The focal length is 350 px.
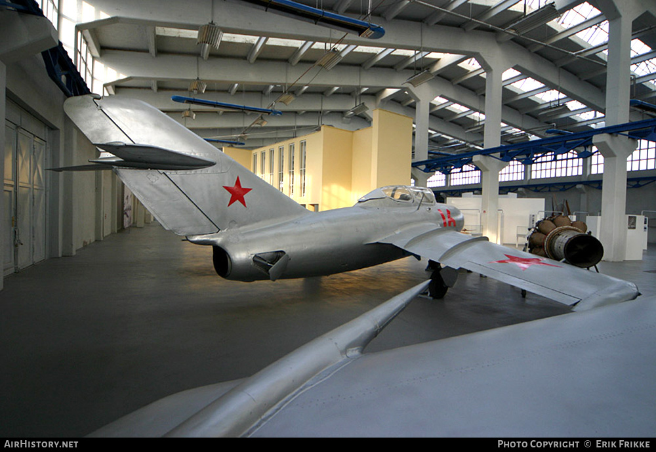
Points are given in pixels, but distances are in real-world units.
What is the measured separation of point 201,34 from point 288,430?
35.2ft

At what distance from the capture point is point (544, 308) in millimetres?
6023

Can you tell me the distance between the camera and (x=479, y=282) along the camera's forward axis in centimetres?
817

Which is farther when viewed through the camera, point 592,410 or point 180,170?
point 180,170

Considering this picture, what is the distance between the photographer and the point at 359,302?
621 cm

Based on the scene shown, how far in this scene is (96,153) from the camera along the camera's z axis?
15844 millimetres

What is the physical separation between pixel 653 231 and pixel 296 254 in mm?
30041

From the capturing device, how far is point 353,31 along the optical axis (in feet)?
28.5

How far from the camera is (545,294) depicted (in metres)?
3.94

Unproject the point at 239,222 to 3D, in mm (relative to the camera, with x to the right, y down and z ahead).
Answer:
(-1319, -49, 5184)

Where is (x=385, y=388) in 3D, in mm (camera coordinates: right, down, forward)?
(216, 610, 1306)

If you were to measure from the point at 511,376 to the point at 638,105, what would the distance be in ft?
57.3

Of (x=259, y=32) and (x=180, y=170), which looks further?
(x=259, y=32)

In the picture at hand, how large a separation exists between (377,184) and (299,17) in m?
10.1

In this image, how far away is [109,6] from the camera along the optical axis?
383 inches

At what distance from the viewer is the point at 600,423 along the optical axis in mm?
1040

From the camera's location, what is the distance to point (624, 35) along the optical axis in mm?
11875

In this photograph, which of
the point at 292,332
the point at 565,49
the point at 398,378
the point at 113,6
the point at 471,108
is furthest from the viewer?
the point at 471,108

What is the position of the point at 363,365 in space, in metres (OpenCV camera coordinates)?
(0.16, 0.61, 1.52)

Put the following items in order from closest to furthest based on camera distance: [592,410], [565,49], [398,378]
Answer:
[592,410], [398,378], [565,49]

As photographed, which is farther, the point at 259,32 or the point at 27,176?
the point at 259,32

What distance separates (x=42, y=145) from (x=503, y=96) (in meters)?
23.2

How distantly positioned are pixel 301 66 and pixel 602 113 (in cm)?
1673
